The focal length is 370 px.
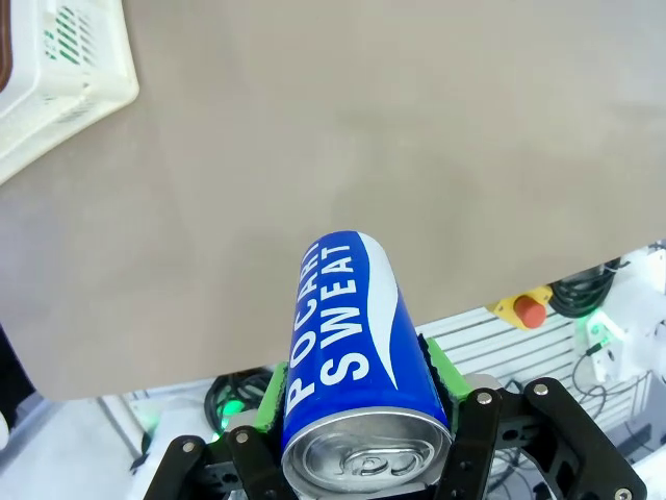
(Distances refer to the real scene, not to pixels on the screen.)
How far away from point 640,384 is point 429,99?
76.7 centimetres

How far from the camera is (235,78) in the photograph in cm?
34.1

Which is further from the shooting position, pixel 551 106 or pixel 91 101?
pixel 551 106

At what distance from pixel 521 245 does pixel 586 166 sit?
128 mm

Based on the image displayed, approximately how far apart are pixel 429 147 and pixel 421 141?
0.033 feet

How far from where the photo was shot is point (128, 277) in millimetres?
408

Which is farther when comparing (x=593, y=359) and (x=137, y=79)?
(x=593, y=359)

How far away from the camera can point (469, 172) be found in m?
0.373

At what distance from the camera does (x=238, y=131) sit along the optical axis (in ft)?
1.178

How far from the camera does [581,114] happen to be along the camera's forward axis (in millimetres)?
347

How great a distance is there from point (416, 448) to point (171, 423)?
0.651 m

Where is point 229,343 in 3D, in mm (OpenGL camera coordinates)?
(-134, -90, -434)

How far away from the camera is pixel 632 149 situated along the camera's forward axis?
356mm

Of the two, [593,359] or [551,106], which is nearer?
[551,106]

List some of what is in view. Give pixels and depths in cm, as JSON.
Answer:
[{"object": "can", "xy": [349, 344], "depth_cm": 11.3}, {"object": "basket", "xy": [62, 73], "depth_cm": 21.2}]

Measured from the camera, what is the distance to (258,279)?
409 millimetres

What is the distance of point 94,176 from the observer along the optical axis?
14.52 inches

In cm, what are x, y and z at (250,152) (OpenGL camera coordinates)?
(-9.3, 11.9, -36.6)
